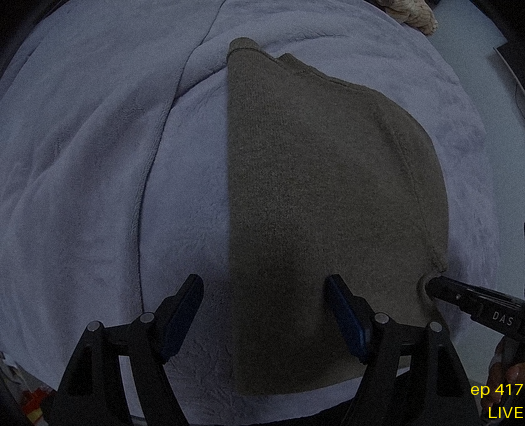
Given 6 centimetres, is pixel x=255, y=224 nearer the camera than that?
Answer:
no
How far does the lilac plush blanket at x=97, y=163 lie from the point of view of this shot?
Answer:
13.2 centimetres
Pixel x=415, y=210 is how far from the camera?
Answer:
14.5 centimetres
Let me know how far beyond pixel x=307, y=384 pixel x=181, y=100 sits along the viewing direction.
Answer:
4.3 centimetres
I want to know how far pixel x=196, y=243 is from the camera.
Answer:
14.6 centimetres
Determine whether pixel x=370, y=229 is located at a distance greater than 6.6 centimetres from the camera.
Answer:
yes
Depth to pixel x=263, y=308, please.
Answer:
10.9 centimetres
